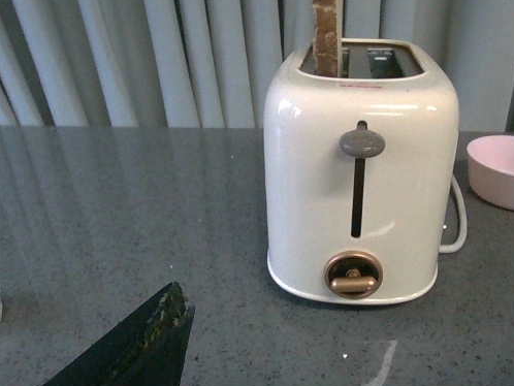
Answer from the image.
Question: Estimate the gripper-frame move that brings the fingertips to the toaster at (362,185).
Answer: right: 0.021 m; down: 0.045 m; forward: 0.139 m

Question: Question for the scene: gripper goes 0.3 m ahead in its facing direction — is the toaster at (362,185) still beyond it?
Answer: no

